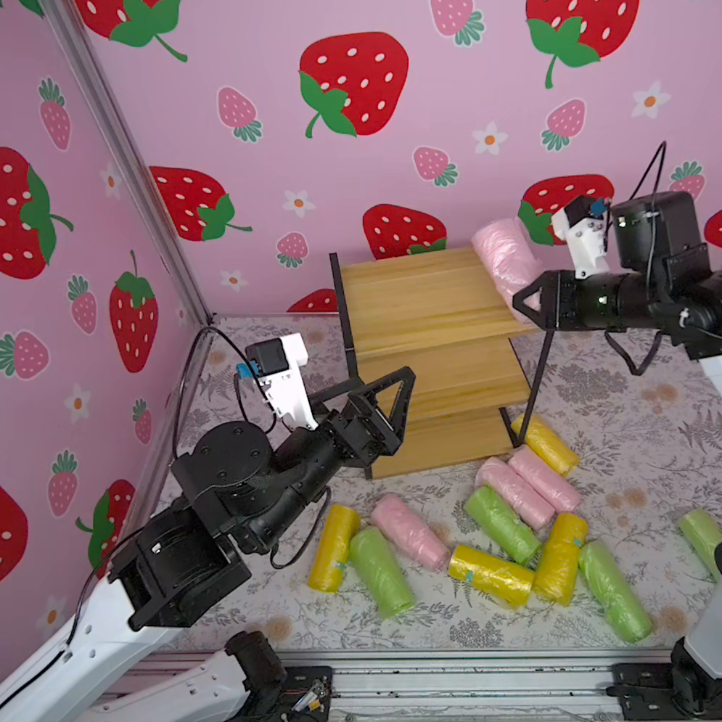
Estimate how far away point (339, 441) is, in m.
0.48
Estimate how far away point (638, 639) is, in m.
0.78
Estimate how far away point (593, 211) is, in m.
0.58
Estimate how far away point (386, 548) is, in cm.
87.3
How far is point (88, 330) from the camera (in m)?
0.86
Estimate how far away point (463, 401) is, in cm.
87.9
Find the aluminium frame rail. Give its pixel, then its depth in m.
(390, 710), 0.746 m
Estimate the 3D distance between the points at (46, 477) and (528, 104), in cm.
96.3
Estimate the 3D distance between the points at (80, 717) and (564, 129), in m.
1.02
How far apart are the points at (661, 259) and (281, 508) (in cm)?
40.0
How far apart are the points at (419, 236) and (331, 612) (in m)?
0.73
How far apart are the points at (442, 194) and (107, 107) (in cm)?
58.4
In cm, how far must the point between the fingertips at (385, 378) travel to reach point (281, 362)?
12.2
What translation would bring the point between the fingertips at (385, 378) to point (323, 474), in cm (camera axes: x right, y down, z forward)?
-5.0, 8.6, -8.1
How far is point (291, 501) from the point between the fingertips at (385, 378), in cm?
16.5
